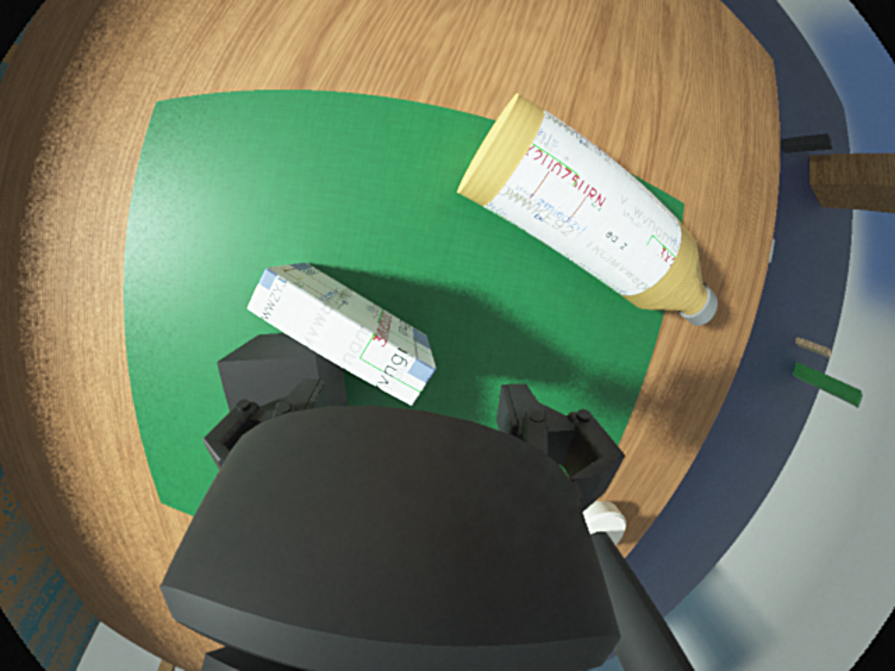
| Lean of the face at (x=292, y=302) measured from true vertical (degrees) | 90 |
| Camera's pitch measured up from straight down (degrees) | 16 |
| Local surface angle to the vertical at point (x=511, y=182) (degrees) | 47 |
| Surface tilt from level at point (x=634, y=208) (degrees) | 4 |
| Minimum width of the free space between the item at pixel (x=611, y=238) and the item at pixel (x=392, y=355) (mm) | 76 |
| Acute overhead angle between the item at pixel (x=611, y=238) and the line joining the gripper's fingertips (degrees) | 26 |
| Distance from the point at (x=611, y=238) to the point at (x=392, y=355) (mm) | 117 |
